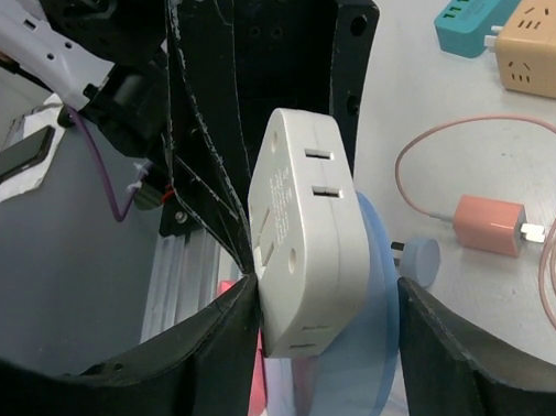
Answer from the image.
The gripper needs to line up with the plug at pixel (545, 46); what side-to-side move does that take? Give it in mm. right: 158 millimetres
The gripper needs to line up with the white adapter at pixel (307, 228); what side-to-side move does that take? Give it in mm. left: 4 millimetres
